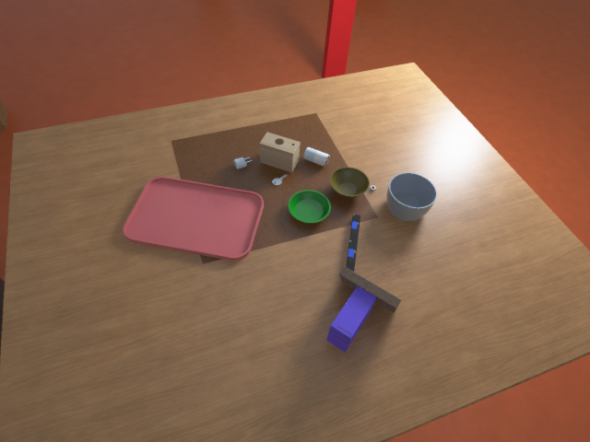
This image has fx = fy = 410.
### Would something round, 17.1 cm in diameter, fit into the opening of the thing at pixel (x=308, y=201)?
No

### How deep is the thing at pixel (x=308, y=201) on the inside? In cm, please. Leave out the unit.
1.6

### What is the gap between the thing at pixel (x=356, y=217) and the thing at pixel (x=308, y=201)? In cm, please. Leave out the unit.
5.6

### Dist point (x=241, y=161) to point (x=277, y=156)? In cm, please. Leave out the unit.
9.8

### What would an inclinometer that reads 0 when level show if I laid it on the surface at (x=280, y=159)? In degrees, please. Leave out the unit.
90

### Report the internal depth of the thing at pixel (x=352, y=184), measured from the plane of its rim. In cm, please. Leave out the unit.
2.8

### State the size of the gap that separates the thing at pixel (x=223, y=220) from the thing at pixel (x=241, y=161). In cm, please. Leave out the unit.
7.2

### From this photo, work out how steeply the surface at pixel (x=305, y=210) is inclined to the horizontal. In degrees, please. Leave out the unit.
0

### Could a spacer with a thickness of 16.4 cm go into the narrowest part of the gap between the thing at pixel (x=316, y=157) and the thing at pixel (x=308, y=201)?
No

